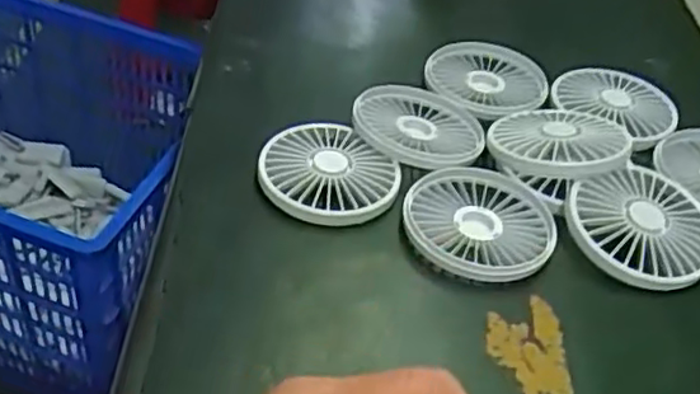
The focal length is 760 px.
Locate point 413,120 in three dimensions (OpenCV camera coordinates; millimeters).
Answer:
(42, -51, 527)

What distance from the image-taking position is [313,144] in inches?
19.22

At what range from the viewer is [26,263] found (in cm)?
91.2

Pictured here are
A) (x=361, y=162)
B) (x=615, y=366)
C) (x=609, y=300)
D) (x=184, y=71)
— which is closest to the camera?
(x=615, y=366)

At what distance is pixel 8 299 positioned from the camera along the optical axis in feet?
3.242

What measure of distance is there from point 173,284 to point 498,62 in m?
0.332

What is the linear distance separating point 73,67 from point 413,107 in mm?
885

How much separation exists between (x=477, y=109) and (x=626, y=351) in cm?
21.4

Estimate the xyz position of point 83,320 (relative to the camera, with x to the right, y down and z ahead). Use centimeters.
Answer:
(-35.3, 16.3, 97.6)

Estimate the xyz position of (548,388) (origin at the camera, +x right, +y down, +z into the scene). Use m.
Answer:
(0.100, 0.097, 0.390)

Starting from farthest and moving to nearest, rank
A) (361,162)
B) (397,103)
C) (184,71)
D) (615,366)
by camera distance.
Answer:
(184,71) → (397,103) → (361,162) → (615,366)

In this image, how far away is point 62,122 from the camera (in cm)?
134.4

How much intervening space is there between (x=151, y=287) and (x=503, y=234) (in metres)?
0.210

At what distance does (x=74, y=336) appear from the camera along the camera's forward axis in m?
1.010

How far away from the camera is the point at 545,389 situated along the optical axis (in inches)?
15.33

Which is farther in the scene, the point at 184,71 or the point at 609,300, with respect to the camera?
the point at 184,71

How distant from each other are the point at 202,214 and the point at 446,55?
10.45 inches

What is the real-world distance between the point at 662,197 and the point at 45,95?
3.665 feet

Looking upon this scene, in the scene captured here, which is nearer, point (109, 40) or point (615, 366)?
point (615, 366)

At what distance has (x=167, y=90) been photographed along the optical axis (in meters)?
1.240

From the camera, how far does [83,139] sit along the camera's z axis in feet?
4.449

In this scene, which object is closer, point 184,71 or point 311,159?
point 311,159

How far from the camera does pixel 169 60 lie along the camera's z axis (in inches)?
47.11
